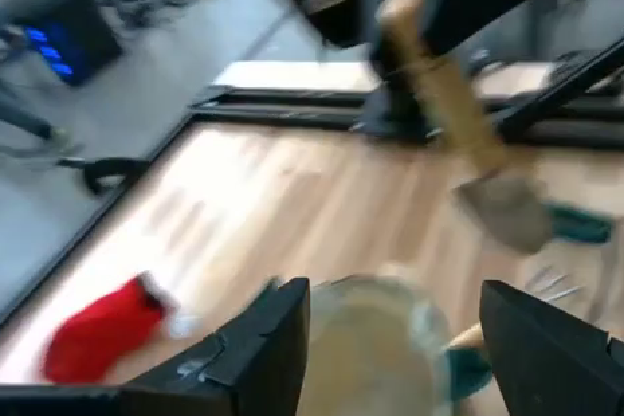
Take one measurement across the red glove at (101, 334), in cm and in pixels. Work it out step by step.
Real size ≈ 5.7 cm
Edge pixels: (81, 311), (120, 356)
Size in the image = √((120 - 81)² + (356 - 311)²) = 60 px
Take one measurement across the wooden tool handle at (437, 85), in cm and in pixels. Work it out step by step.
Real size ≈ 2.0 cm
Edge pixels: (419, 95), (463, 72)
Size in the image = √((463 - 419)² + (95 - 72)²) = 50 px
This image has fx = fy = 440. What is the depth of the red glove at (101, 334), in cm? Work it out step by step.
Distance from the camera = focal length · real size / size in the image = 440 · 5.7 / 60 = 41.8 cm
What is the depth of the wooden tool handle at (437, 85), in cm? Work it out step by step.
Distance from the camera = focal length · real size / size in the image = 440 · 2.0 / 50 = 17.6 cm
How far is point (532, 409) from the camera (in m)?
0.081
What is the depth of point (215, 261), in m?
0.517
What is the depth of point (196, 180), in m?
0.629
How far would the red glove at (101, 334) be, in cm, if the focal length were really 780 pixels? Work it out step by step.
Distance from the camera = focal length · real size / size in the image = 780 · 5.7 / 60 = 74.1 cm
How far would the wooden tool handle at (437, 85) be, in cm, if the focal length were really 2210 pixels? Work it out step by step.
Distance from the camera = focal length · real size / size in the image = 2210 · 2.0 / 50 = 88.4 cm
